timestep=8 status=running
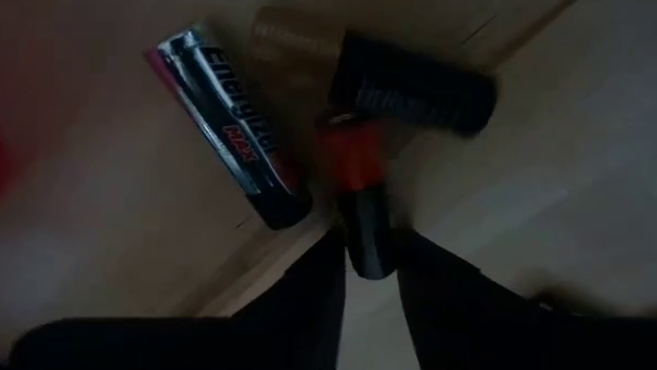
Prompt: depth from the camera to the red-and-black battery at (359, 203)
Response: About 0.080 metres.

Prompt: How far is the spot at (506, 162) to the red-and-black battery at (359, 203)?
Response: About 0.039 metres apart.

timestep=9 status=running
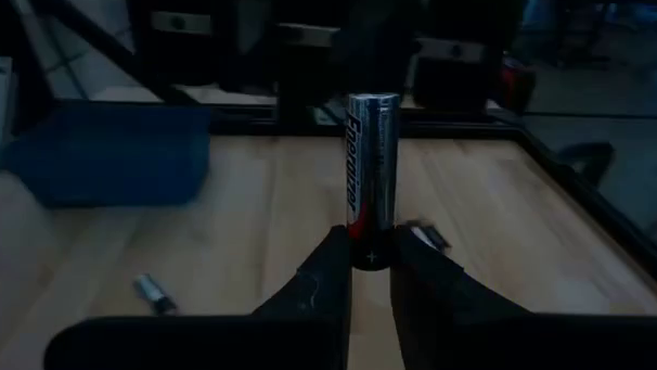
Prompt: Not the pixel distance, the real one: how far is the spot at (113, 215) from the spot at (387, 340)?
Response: Best guess: 0.315 metres.

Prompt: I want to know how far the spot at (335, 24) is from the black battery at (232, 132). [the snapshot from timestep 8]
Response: Somewhere around 0.029 metres.

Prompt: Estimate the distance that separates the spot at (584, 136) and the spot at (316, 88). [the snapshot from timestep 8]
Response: Just about 0.065 metres.

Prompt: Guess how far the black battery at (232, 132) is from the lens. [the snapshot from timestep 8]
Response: Approximately 0.069 metres.

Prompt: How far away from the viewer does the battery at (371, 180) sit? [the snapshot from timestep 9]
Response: 0.092 metres or so.

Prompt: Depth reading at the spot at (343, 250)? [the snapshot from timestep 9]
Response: Roughly 0.085 metres.

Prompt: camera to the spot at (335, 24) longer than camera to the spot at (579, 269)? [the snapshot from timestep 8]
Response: Nope.

